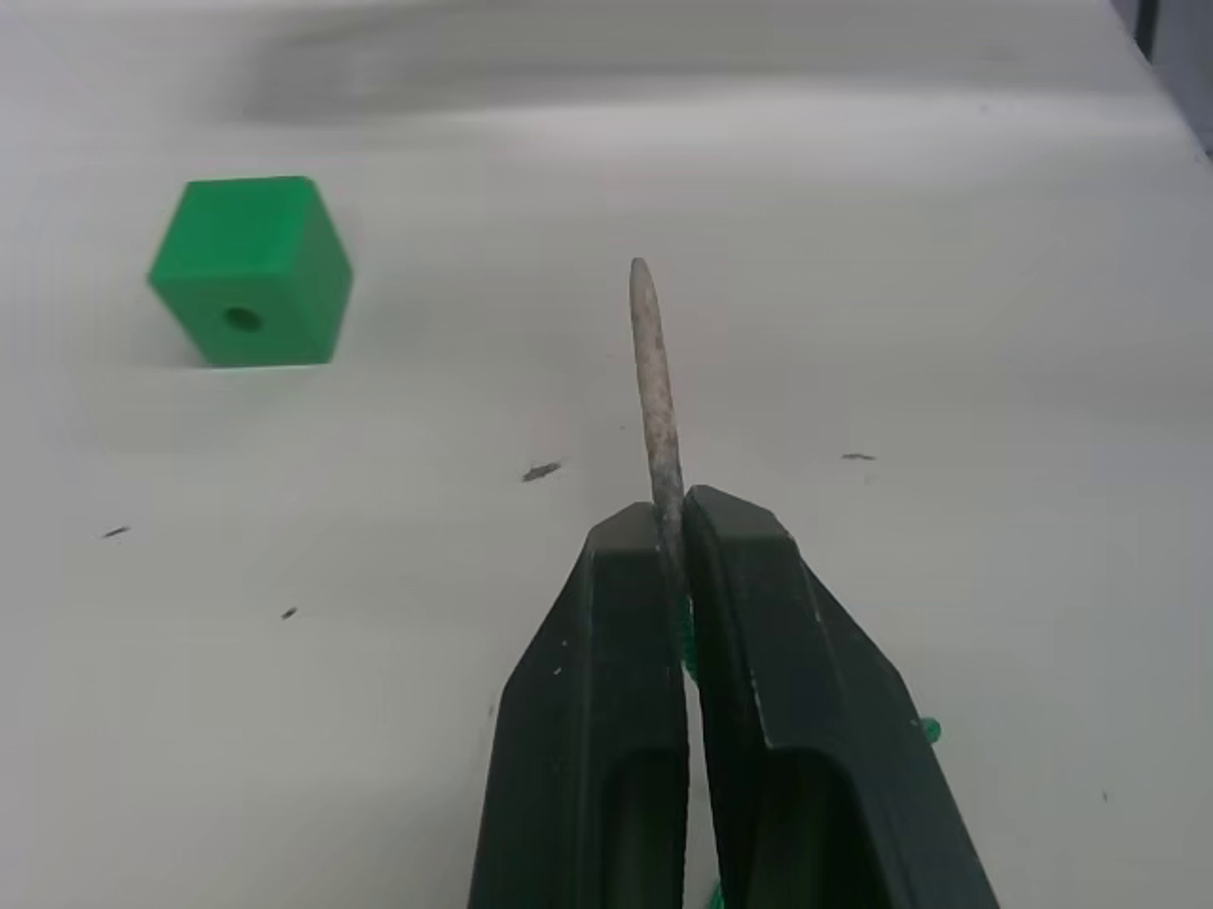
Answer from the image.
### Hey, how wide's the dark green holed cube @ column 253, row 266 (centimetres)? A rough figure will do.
4 cm.

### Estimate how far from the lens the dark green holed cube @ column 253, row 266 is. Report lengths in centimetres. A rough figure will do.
14 cm.

